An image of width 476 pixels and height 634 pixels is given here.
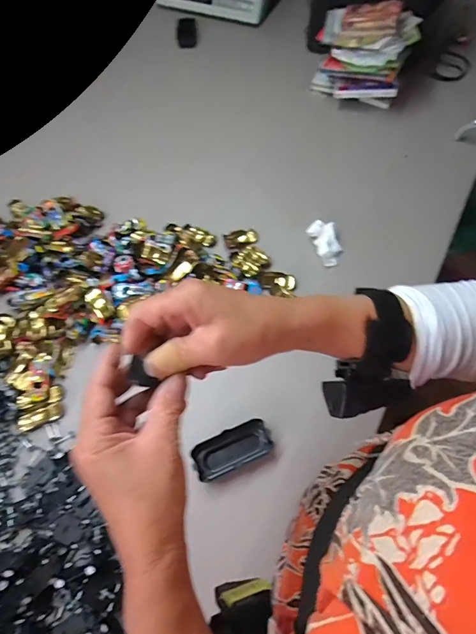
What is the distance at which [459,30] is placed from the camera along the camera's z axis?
104.6 cm

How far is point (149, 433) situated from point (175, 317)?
77 mm

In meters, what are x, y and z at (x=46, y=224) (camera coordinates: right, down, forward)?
(-0.361, -0.175, 0.687)

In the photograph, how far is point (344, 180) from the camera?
1097mm

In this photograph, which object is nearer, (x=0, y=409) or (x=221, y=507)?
(x=221, y=507)

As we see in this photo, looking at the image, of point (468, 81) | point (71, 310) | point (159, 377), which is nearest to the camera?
point (159, 377)

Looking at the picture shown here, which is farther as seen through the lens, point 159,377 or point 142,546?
point 159,377

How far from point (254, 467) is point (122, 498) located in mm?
318

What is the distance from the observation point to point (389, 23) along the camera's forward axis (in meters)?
0.728

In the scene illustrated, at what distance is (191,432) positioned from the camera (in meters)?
0.495

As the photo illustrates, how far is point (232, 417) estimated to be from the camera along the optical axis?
509 millimetres

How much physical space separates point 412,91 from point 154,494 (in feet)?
3.656

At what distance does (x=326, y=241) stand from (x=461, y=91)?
663 mm

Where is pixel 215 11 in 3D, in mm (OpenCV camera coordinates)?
(-66, -889, 1061)

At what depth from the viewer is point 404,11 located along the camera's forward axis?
774 mm

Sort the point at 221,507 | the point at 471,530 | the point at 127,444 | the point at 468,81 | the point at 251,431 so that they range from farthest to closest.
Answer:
1. the point at 468,81
2. the point at 251,431
3. the point at 221,507
4. the point at 127,444
5. the point at 471,530

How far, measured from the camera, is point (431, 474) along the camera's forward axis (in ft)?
0.631

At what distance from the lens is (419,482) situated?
0.638 feet

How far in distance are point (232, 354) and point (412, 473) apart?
0.124 m

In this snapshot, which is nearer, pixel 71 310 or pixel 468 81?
pixel 71 310

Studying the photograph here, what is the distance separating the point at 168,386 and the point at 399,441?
15.5cm

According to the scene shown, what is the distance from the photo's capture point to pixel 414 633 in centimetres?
15.9

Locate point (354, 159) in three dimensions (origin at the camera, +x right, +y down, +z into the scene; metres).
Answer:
(0.320, -0.433, 1.002)
